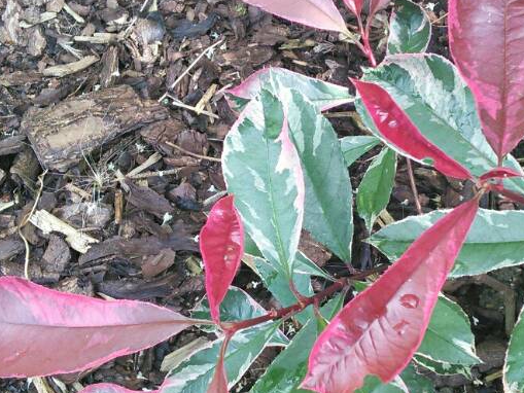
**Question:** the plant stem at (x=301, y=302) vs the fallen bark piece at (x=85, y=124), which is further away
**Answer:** the fallen bark piece

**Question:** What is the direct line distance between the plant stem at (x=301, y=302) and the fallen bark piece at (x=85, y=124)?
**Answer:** roughly 21.2 cm

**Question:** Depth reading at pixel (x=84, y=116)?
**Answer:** roughly 58.4 cm

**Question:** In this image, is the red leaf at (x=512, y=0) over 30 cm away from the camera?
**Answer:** yes

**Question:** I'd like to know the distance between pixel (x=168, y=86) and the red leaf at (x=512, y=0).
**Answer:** roughly 27.6 cm

